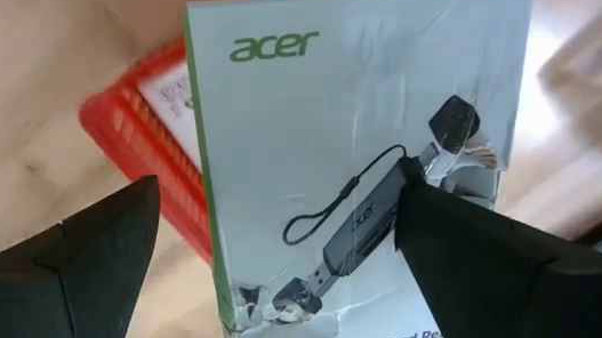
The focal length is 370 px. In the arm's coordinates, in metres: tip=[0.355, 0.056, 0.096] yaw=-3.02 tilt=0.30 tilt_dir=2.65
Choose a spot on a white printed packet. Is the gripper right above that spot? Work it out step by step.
White printed packet: pixel (365, 145)
Spot straight below the gripper: (284, 195)
Gap right in the picture ~ 0.018 m
Gap up in the picture ~ 0.021 m
Picture right, in the arm's axes = (cos(yaw), sin(yaw)) = (cos(-3.02), sin(-3.02)) = (-0.993, -0.121)
Picture up, in the arm's axes = (-sin(yaw), cos(yaw)) = (0.121, -0.993)
Move = gap right * picture right + gap up * picture up = 0.018 * (-0.993, -0.121) + 0.021 * (0.121, -0.993) = (-0.015, -0.023) m
Target = tip + move = (0.355, 0.056) + (-0.015, -0.023) = (0.340, 0.033) m
Length of the move = sqrt((-0.015)**2 + (-0.023)**2) = 0.027 m
Lined up (within 0.02 m)? 0.027 >= 0.02, so no
